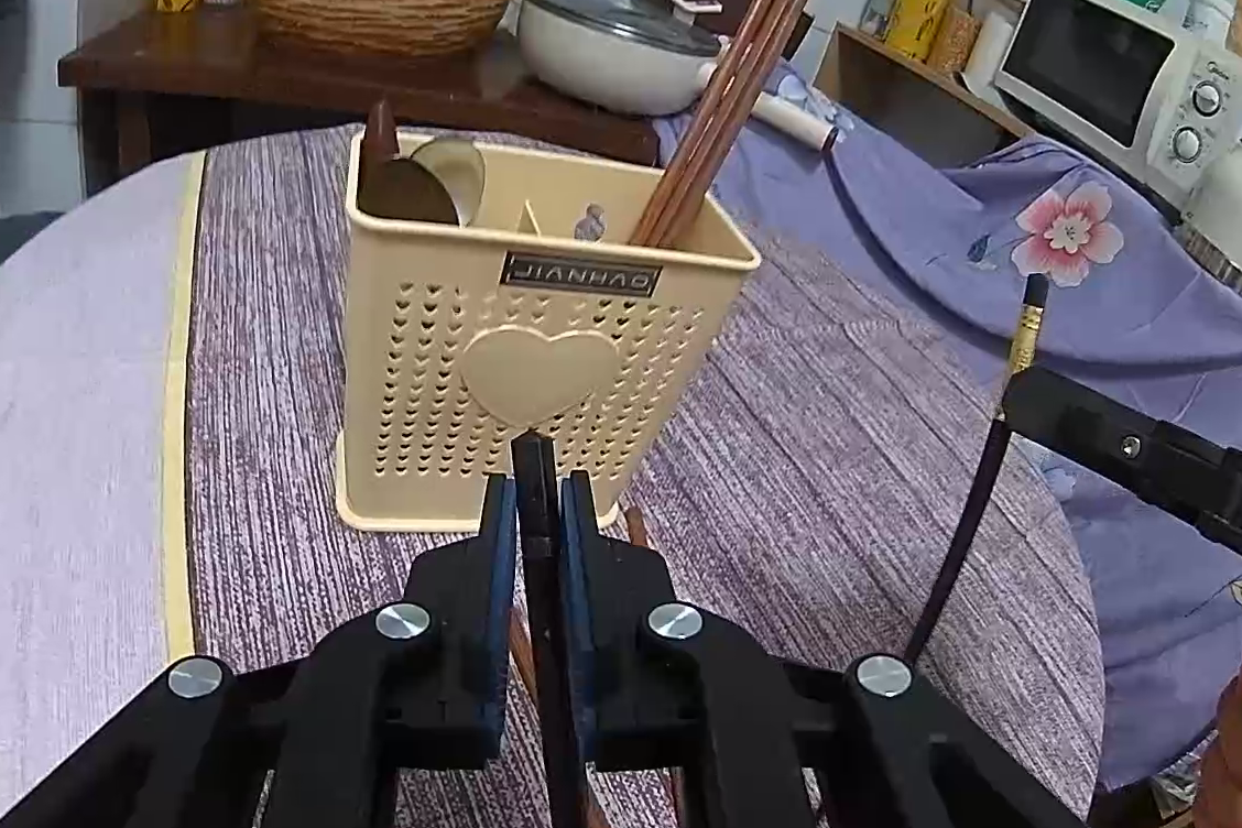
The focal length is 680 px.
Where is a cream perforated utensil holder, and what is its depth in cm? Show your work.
Position in the image: (533, 348)
Edge pixels: (344, 333), (709, 346)
Size in pixels = sqrt((709 - 344)^2 + (346 - 333)^2) = 365 px
True size ≈ 13.2 cm
Distance = focal length * true size / size in pixels = 680 * 13.2 / 365 = 24.6 cm
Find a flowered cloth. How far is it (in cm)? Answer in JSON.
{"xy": [1072, 238], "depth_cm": 65.9}
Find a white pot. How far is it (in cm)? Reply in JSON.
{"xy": [616, 40], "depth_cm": 77.3}
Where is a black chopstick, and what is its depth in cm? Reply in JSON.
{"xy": [541, 469], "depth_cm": 12.1}
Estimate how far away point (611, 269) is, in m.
0.216
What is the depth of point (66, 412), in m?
0.274
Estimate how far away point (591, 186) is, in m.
0.273
